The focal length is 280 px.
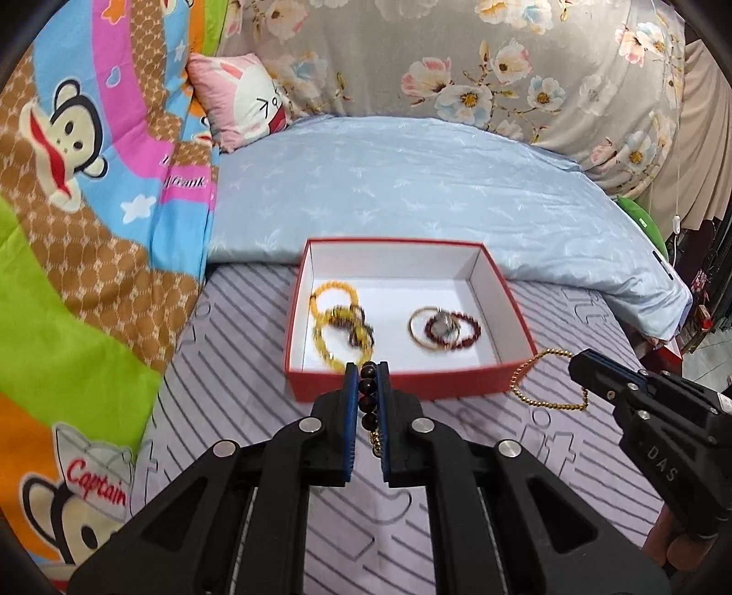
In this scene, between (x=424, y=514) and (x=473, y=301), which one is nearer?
(x=424, y=514)

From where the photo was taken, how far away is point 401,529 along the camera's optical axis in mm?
173

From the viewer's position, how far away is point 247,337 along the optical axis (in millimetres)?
301

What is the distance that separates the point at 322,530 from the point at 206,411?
6.24 inches

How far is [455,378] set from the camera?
0.735ft

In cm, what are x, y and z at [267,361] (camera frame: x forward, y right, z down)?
(28.1, -10.5, 6.9)

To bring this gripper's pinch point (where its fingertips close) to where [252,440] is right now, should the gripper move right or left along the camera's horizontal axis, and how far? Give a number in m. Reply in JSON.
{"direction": "left", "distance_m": 0.104}

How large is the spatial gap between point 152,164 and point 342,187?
370 millimetres

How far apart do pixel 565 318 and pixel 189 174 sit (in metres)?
0.697

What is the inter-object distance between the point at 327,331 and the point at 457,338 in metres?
0.148

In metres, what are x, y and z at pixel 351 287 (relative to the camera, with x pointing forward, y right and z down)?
(0.361, -0.019, -0.013)

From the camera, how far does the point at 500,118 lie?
2.797ft

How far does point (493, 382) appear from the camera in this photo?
0.791ft

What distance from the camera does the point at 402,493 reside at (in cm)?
19.7

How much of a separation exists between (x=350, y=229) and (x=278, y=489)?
1.233 ft

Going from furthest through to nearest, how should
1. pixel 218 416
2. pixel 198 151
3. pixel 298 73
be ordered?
pixel 298 73, pixel 198 151, pixel 218 416

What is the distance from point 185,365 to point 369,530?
254 millimetres

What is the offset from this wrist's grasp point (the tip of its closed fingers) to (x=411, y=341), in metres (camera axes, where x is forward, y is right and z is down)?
(0.181, 0.052, 0.015)

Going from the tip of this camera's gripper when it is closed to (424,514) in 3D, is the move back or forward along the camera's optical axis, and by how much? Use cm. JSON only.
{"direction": "forward", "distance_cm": 5.2}

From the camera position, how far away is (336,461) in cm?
6.4

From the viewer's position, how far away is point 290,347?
22.7 cm

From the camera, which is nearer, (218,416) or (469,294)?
(218,416)

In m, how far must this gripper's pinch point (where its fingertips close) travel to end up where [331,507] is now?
0.153

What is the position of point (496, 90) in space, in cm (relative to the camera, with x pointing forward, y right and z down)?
(75.3, 48.2, -76.7)

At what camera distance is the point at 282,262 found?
0.376 m

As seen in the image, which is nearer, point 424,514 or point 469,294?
point 424,514

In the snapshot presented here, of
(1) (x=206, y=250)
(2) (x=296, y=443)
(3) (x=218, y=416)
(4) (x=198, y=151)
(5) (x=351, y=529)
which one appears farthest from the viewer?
(4) (x=198, y=151)
